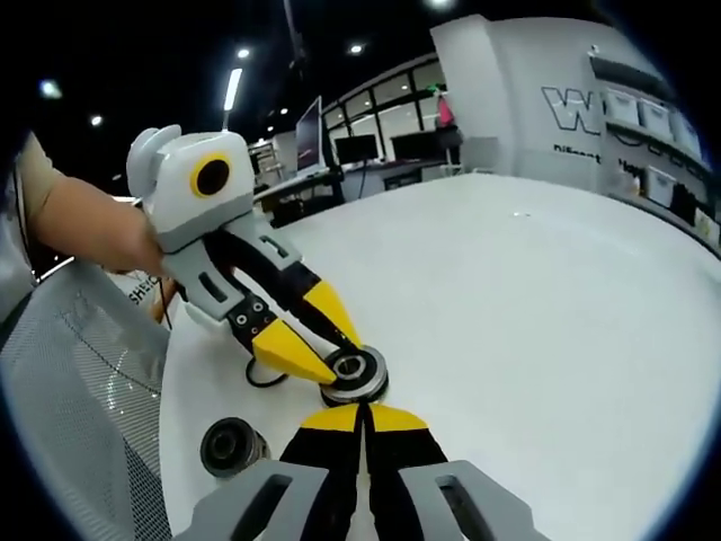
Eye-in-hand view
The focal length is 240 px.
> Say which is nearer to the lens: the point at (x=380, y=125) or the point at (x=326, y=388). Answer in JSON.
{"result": "point at (x=326, y=388)"}
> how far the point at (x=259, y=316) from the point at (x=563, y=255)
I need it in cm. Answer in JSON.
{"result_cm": 32.7}
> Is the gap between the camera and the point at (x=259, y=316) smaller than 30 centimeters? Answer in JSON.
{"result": true}
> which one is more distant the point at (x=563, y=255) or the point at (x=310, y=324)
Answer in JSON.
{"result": "point at (x=563, y=255)"}
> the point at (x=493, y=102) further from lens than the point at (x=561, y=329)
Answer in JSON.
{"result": true}
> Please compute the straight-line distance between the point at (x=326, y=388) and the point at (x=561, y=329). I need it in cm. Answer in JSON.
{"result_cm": 17.5}
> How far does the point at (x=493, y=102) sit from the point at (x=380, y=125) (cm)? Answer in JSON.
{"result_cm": 204.5}
